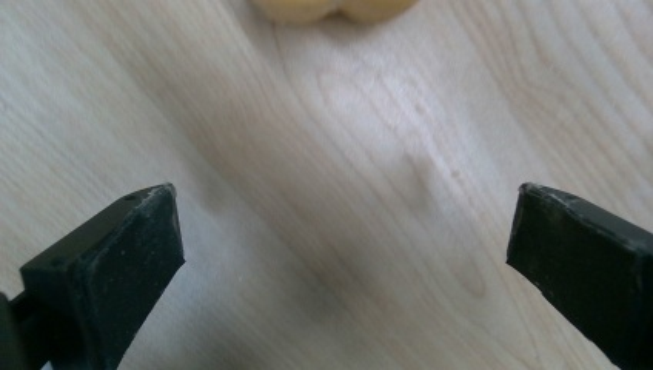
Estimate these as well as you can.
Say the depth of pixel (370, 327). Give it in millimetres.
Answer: 127
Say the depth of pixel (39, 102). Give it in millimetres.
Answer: 99
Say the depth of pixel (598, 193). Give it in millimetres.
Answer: 127
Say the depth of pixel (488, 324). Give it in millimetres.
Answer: 133
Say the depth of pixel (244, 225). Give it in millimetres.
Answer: 114
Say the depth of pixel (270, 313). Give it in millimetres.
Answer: 121
